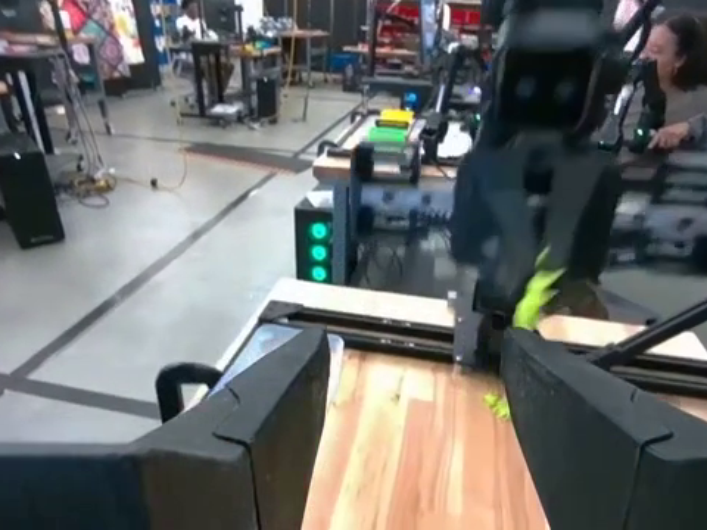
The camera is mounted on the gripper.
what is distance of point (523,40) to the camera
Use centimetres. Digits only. 21.4
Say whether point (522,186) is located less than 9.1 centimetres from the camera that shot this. no
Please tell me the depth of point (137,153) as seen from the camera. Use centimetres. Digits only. 488.9
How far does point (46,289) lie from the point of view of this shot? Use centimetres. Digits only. 257.0
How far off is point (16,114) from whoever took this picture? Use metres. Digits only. 3.630
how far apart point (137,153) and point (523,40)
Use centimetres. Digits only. 528.2
